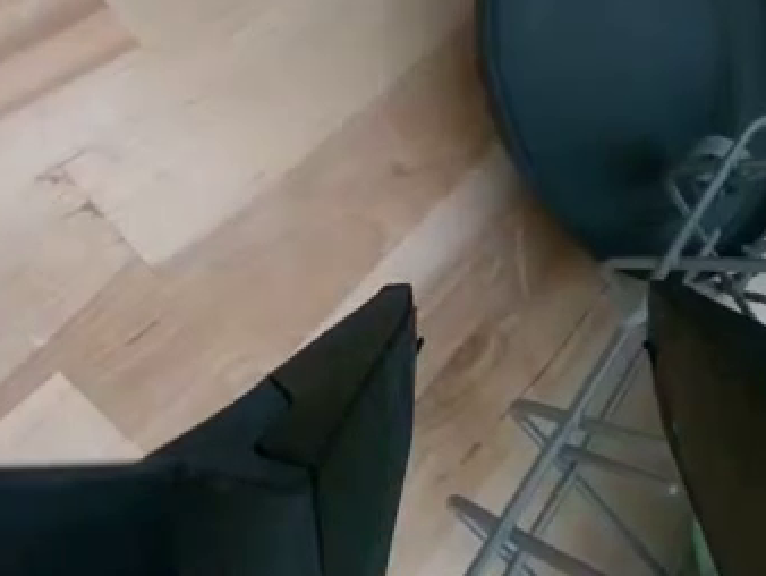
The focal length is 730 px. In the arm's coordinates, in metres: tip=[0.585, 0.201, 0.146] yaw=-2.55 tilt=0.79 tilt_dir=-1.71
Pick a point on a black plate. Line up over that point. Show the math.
Black plate: pixel (644, 7)
Where the gripper would land: (240, 315)
Gap right in the image ≈ 0.164 m
Gap up in the image ≈ 0.134 m
Image right, in the arm's axes = (cos(yaw), sin(yaw)) = (cos(-2.55), sin(-2.55)) = (-0.830, -0.558)
Image up, in the arm's axes = (-sin(yaw), cos(yaw)) = (0.558, -0.830)
Move = gap right · image right + gap up · image up = 0.164 · (-0.830, -0.558) + 0.134 · (0.558, -0.830) = (-0.061, -0.203) m
New position = tip + move = (0.585, 0.201) + (-0.061, -0.203) = (0.524, -0.002) m
Length of the move = √((-0.061)² + (-0.203)²) = 0.212 m
Lined up already (within 0.02 m)? 0.212 ≥ 0.02, so no
